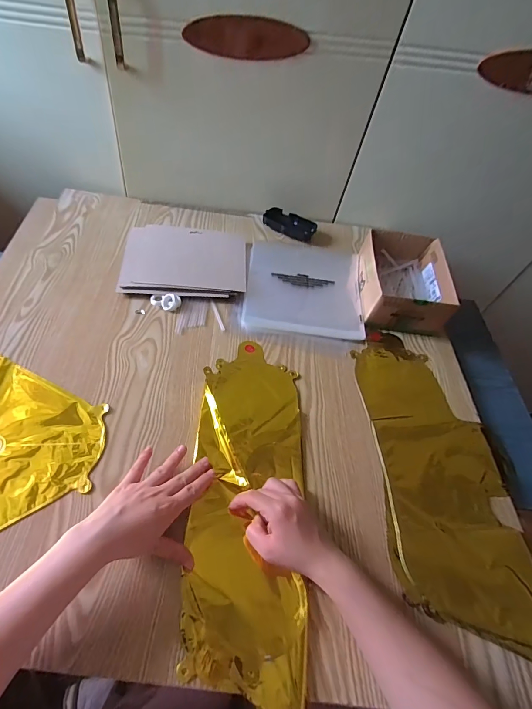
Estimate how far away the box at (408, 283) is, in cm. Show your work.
Opposite edges: (409, 233), (409, 333)
Real size ≈ 17.8 cm
Apparent size = 333 - 233 = 100 px
Focal length ≈ 350 px
Distance from the camera = focal length * real size / apparent size = 350 * 17.8 / 100 = 62.3 cm
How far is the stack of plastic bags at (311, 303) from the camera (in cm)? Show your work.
Opposite edges: (242, 303), (360, 303)
Real size ≈ 21.4 cm
Apparent size = 360 - 242 = 118 px
Distance from the camera = focal length * real size / apparent size = 350 * 21.4 / 118 = 63.5 cm
